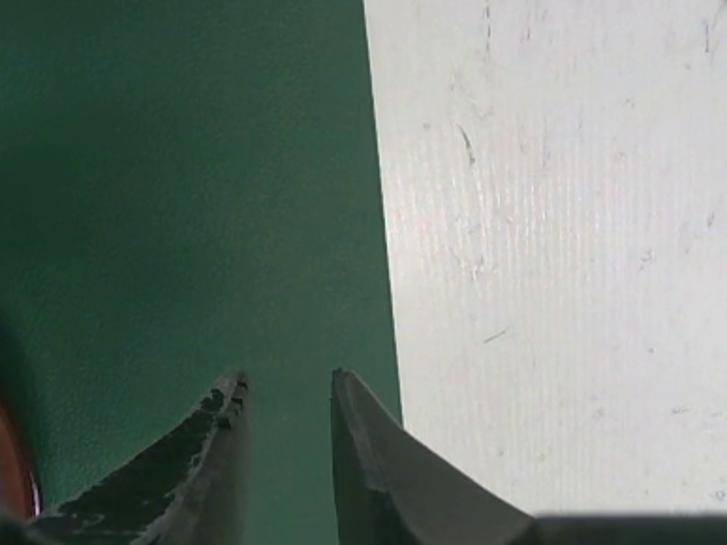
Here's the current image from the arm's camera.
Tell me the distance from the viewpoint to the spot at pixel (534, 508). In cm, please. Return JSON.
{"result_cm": 28.7}
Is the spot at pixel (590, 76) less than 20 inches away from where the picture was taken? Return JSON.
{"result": true}
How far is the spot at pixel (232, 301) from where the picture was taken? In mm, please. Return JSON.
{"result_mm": 234}
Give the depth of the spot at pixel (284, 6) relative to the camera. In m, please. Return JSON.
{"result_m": 0.227}
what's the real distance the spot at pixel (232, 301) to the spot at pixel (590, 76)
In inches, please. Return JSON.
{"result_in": 5.8}
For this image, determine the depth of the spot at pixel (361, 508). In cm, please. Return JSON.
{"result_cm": 9.0}
